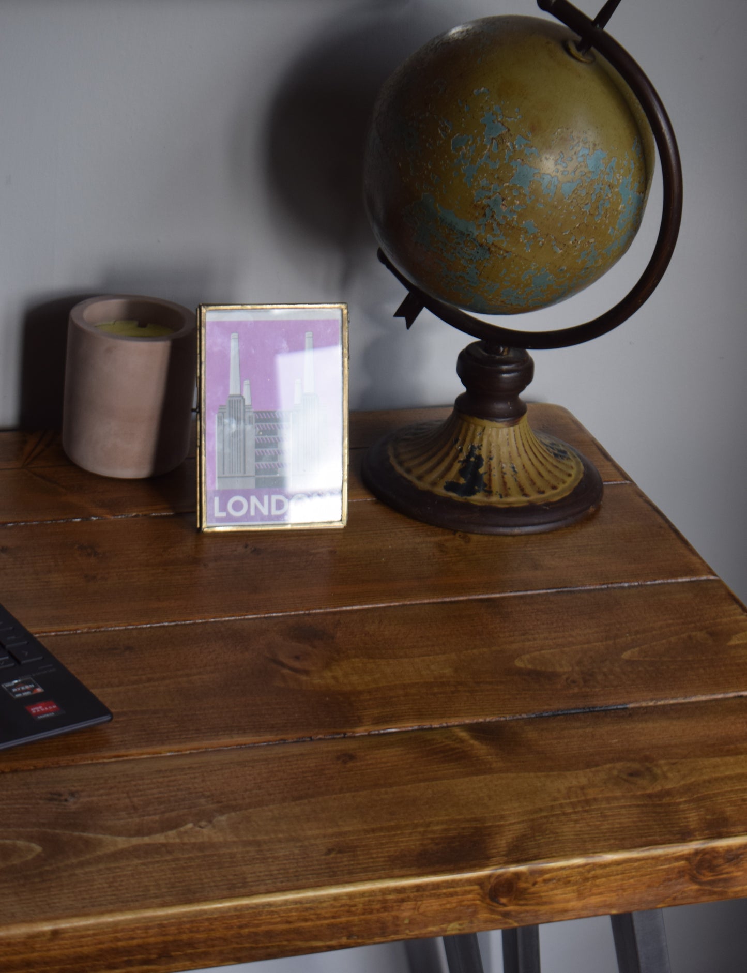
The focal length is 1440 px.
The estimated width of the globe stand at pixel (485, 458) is 16.4cm.
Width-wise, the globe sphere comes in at 18.5cm.
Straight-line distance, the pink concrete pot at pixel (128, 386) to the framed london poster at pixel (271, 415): 10.0cm.
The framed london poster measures 9.9cm across.
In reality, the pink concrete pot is 8.8cm wide.
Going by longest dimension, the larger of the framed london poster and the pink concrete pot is the framed london poster.
